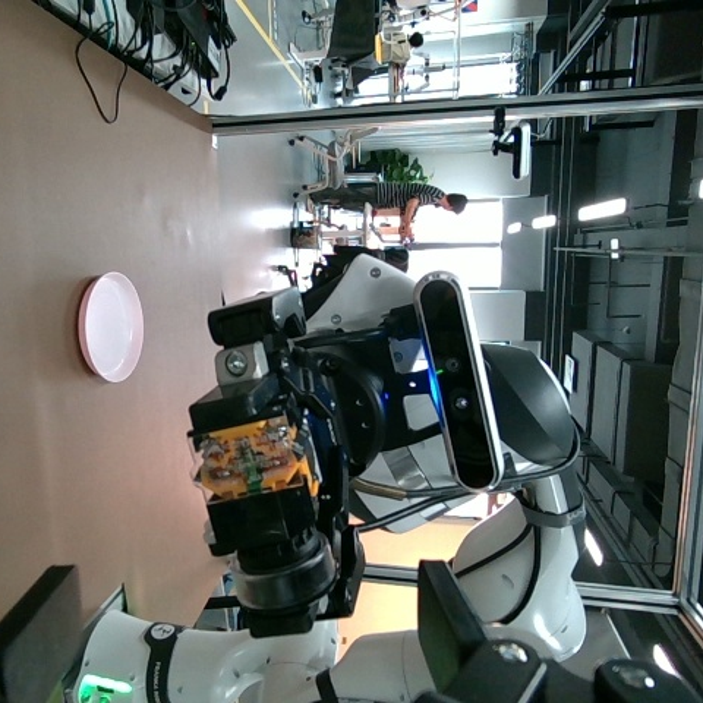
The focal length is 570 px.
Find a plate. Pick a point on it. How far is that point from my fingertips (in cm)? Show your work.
Where the fingertips would meet: pixel (253, 572), depth ≈ 16.4 cm
Plate: pixel (110, 311), depth ≈ 96.0 cm
Ahead = object depth - fingertip depth = 96.0 - 16.4 = 79.6 cm
Right of the fingertips ≈ -29.1 cm
Down from the fingertips ≈ -14.1 cm
Straight-line distance = √(ahead² + right² + down²) = √(79.6² + (-29.1)² + (-14.1)²) = 85.9 cm
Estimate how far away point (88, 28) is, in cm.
88.2
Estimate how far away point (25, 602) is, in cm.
12.7
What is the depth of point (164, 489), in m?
1.203
